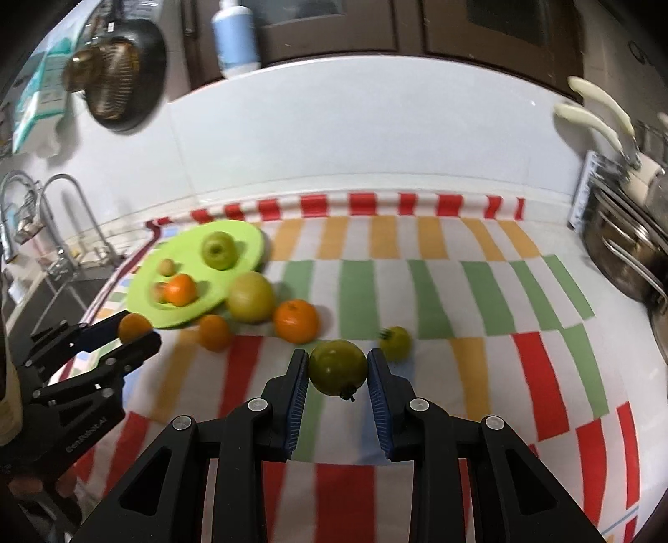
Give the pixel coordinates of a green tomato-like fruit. column 337, row 368
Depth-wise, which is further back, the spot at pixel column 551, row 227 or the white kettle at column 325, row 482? No white kettle in view
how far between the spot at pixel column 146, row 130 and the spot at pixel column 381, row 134 Roughly 0.410 meters
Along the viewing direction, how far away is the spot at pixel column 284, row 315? Roughly 0.215 meters
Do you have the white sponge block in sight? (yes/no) No
